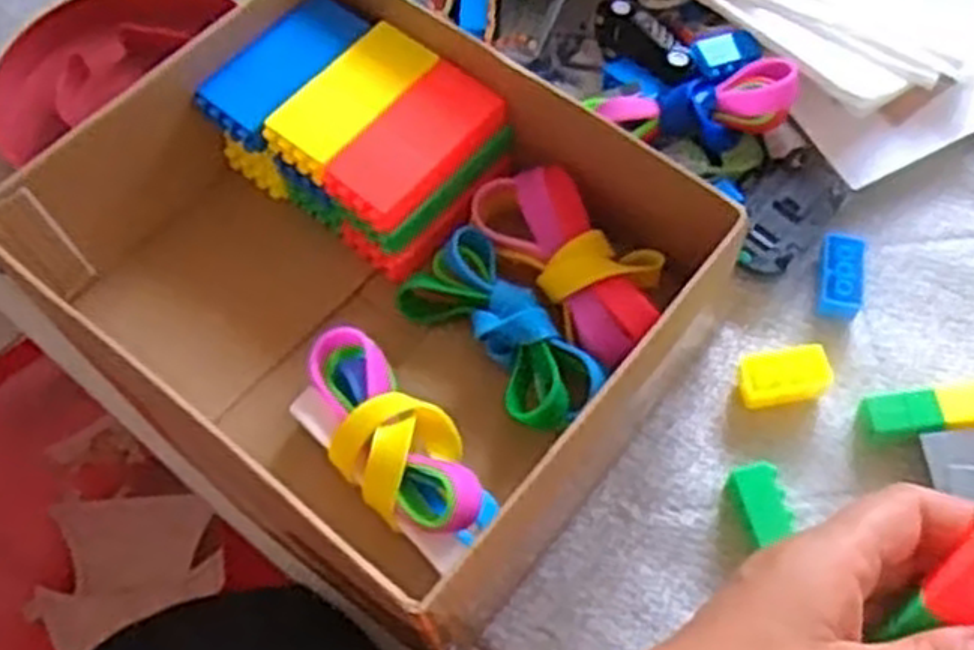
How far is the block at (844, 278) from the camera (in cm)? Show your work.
Edge pixels: (844, 234), (838, 322)
True size ~ 3.5 cm
Size in pixels = sqrt((844 - 838)**2 + (322 - 234)**2) = 88 px
Focal length ~ 1060 px
Distance from the camera = focal length * true size / size in pixels = 1060 * 3.5 / 88 = 42.2 cm
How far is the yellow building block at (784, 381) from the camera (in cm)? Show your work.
Edge pixels: (735, 386), (833, 371)
True size ~ 3.8 cm
Size in pixels = sqrt((833 - 735)**2 + (386 - 371)**2) = 99 px
Distance from the camera = focal length * true size / size in pixels = 1060 * 3.8 / 99 = 40.7 cm
